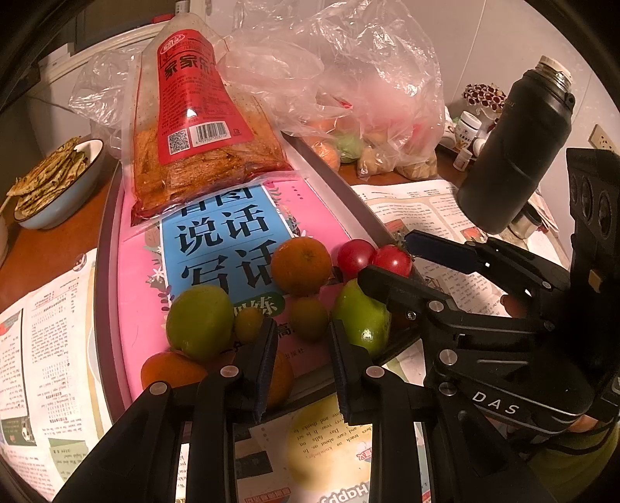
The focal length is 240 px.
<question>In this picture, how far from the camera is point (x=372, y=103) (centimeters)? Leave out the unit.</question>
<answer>22.0</answer>
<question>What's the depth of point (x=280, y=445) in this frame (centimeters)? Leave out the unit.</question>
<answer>12.2</answer>
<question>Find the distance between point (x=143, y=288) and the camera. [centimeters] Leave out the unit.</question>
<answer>15.8</answer>
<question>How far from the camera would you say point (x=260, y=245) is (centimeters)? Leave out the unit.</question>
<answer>19.8</answer>
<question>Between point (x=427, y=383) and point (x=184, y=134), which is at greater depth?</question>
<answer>point (x=184, y=134)</answer>
